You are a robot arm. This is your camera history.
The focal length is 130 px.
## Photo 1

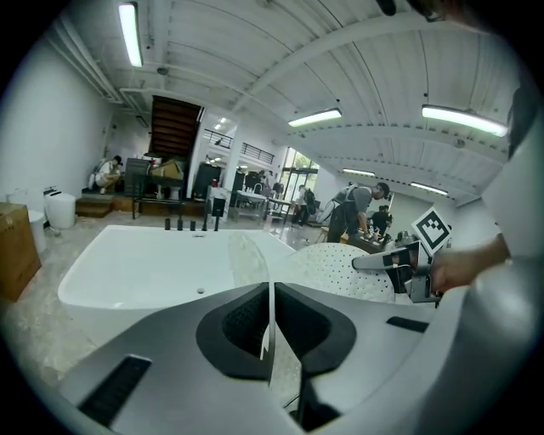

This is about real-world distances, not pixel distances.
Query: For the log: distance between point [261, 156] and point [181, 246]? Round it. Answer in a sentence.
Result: The estimated distance from point [181, 246] to point [261, 156] is 16 feet.
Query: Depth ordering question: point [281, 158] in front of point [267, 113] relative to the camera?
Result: Nope
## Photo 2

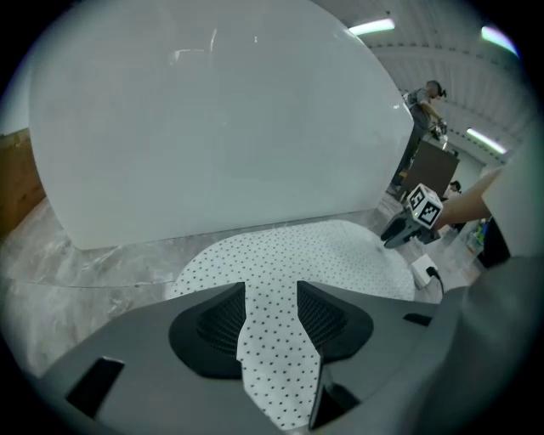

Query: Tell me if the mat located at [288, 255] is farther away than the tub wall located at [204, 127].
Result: Yep
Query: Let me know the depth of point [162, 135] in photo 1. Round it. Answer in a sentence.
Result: The distance between the camera and point [162, 135] in photo 1 comes out to 10 feet.
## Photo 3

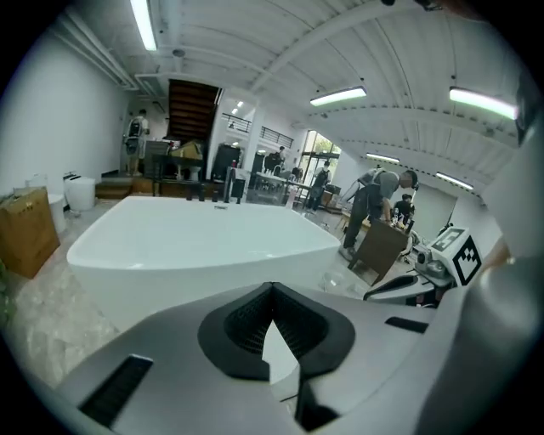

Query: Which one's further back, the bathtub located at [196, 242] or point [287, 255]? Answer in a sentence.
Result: In terms of distance to the camera, between the bathtub located at [196, 242] and point [287, 255] the larger belongs to point [287, 255].
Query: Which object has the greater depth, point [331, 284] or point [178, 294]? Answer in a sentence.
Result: Between point [331, 284] and point [178, 294], the greater distance from the camera belongs to point [331, 284].
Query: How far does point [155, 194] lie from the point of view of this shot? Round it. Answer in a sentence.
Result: The z-distance from the camera to point [155, 194] is 8 feet.
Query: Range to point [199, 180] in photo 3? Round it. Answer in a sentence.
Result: Judging by eye, point [199, 180] in photo 3 is 9 feet from the camera.
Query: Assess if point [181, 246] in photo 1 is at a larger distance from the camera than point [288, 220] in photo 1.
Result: Nope
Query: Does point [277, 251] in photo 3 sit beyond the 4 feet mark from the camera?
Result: Nope
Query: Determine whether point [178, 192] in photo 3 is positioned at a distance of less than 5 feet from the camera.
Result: Nope
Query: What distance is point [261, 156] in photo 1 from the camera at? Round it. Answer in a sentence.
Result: The distance between the camera and point [261, 156] in photo 1 comes out to 16 feet.
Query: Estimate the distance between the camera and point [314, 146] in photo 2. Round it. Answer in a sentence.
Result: Point [314, 146] in photo 2 appears at a camera distance of 1 foot.
